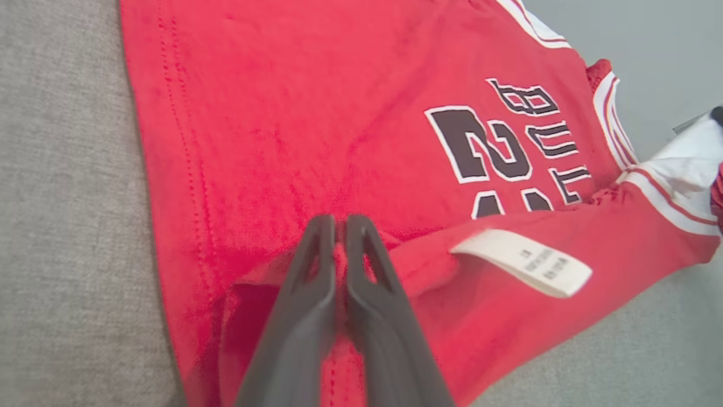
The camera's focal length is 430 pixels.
Depth estimate for the point at (517,361), please.
A: 26.9 cm
B: 38.0 cm
C: 19.0 cm
D: 13.5 cm
-> C
How much more distant from the viewpoint is the point at (684,236) than the point at (158,24)?
A: 74.7 cm
B: 46.6 cm
C: 29.0 cm
D: 18.1 cm
-> D
Next, the distance between the point at (158,24) and the point at (15,77).
A: 2.0 cm
B: 7.7 cm
C: 3.1 cm
D: 4.9 cm
-> D
What's the distance to the point at (554,15) from the camera position?
A: 49.1 cm
B: 137.8 cm
C: 230.9 cm
D: 82.3 cm
-> D
What is the depth value of the point at (473,176)?
A: 64.0 cm
B: 21.9 cm
C: 37.5 cm
-> B
Who's closer to the camera, the point at (579,38) or the point at (15,77)?
A: the point at (15,77)
B: the point at (579,38)
-> A
If I drew a straight line from the point at (579,38) to the point at (684,236), how long would it be?
A: 30.2 cm
B: 46.0 cm
C: 70.0 cm
-> C
